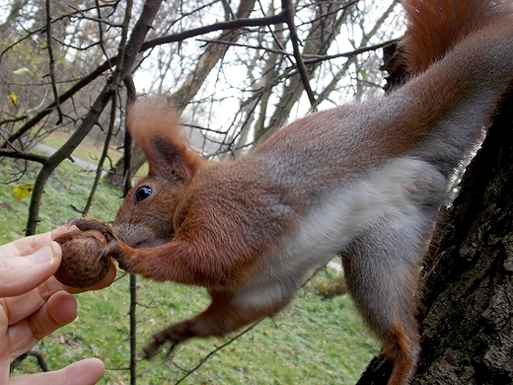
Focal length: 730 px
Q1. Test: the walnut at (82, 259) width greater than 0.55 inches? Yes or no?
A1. yes

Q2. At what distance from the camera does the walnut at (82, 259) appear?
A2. 16 inches

